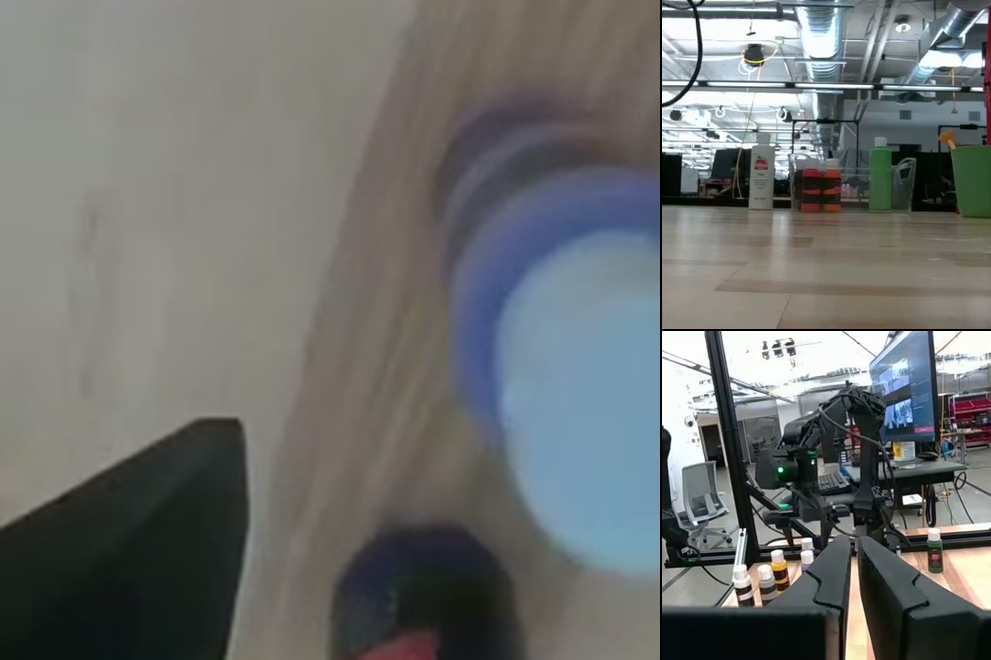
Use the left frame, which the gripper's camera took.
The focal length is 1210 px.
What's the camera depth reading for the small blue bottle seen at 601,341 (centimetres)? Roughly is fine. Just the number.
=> 10
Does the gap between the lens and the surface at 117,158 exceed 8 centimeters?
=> Yes
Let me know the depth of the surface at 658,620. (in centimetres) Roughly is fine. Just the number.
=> 22
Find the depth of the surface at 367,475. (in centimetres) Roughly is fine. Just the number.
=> 21
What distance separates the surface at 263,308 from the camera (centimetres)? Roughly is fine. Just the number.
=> 20
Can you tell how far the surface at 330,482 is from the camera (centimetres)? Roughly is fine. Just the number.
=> 21
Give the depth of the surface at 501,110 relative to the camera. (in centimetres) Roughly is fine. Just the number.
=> 19
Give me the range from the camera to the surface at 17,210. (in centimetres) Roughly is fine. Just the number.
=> 20
